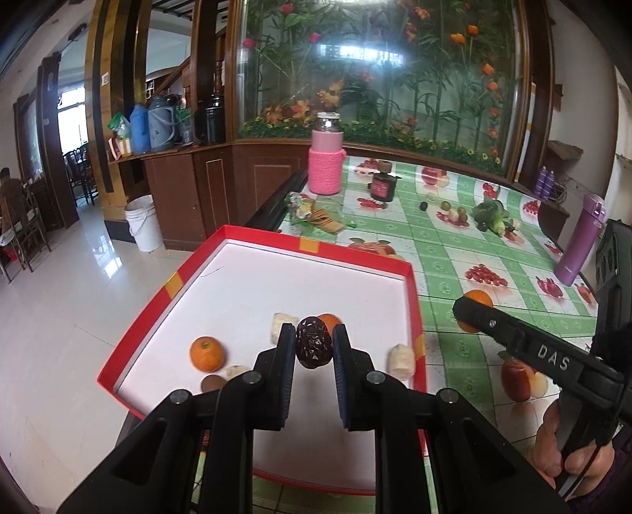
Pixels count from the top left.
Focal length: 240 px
Looking at pixel (343, 434) and pixel (196, 173), what sits nearer the lens is pixel (343, 434).
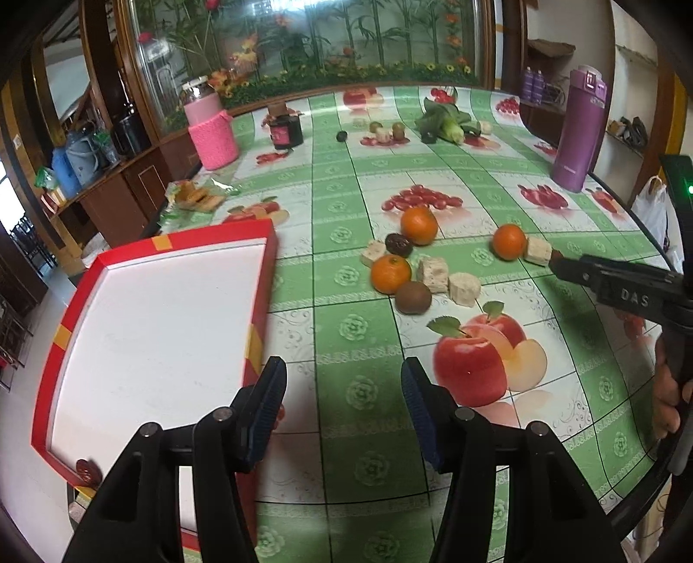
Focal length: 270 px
Looking at pixel (185, 337) and pixel (373, 194), what sits nearer the lens is pixel (185, 337).
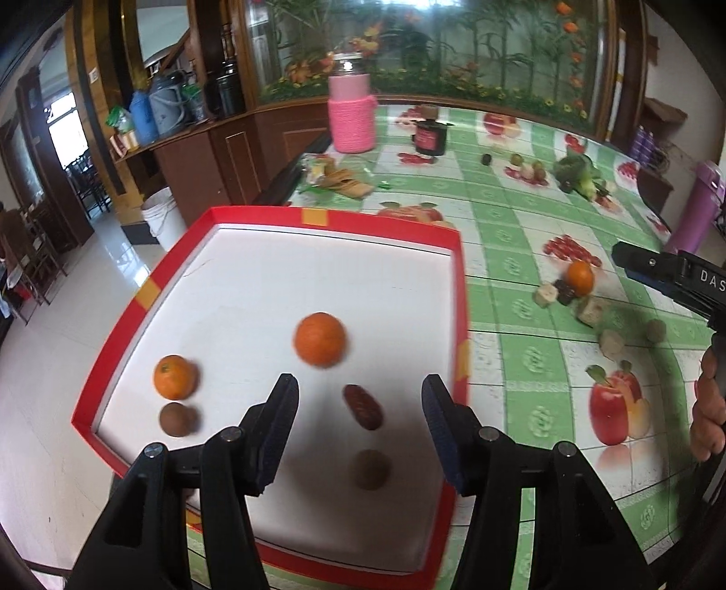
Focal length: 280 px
Looking at pixel (414, 522) and pixel (180, 140), what sits nearer the lens is pixel (414, 522).
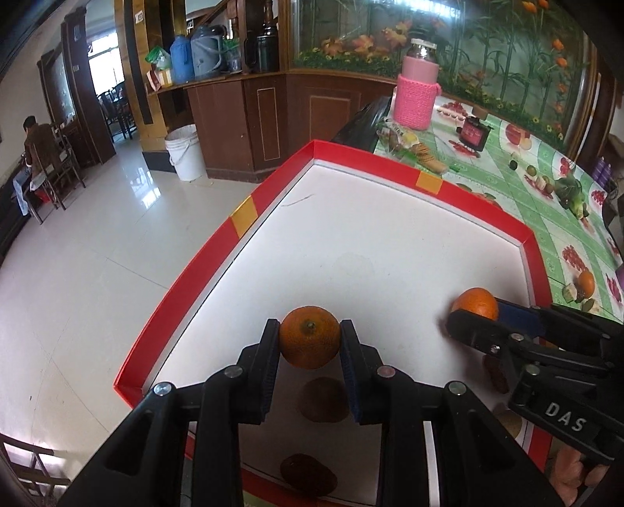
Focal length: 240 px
Looking at pixel (129, 323) and pixel (201, 155), what sits nearer the lens is pixel (129, 323).
